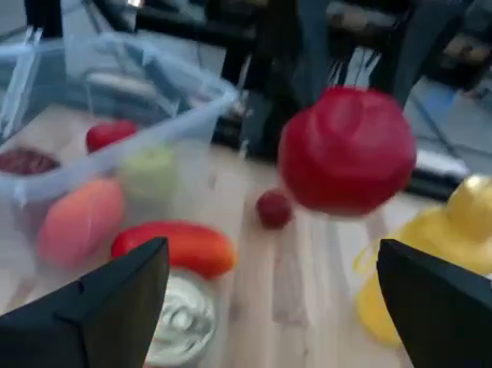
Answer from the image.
Suppose the yellow bottle located at x=453, y=230 is centered in the frame; which way should the camera turn to center the red pepper located at x=200, y=246 instead, right or left?

Left

If we cropped this photo down to only its right half, would the yellow bottle located at x=453, y=230 still be in it?

Yes

Should a hand pushing the red pepper located at x=200, y=246 toward the gripper rest on its left side, camera's view?

Yes

